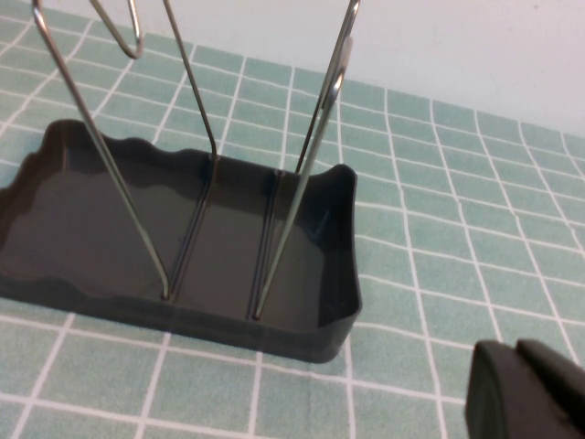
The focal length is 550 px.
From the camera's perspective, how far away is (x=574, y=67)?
550 millimetres

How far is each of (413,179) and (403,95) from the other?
14.2cm

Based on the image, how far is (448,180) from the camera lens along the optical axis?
1.563 feet

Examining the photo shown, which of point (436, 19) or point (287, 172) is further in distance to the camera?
point (436, 19)

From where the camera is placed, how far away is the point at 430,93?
0.57 metres

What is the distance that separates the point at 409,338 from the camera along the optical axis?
33.3cm

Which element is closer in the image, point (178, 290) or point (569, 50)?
point (178, 290)

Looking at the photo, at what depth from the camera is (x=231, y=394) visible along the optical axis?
10.82 inches

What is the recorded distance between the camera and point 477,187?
47.9 centimetres

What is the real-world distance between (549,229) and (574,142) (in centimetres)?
18.0

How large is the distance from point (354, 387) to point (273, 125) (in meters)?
0.26

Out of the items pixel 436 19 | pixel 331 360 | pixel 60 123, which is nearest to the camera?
pixel 331 360

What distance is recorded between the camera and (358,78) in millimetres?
564

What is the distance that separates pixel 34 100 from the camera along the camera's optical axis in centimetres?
41.9

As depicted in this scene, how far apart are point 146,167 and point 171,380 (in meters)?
0.17

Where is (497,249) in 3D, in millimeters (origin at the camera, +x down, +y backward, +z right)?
(13, -423, 157)

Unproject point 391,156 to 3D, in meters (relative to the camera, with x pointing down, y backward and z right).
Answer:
(-0.065, -0.481, 0.088)
